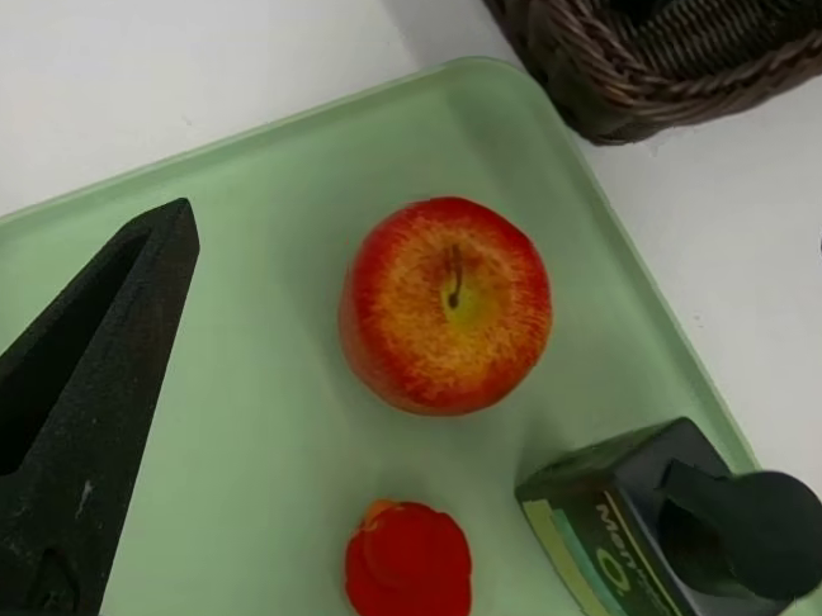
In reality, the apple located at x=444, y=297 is seven centimetres wide.
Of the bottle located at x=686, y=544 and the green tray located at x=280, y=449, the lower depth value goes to the bottle.
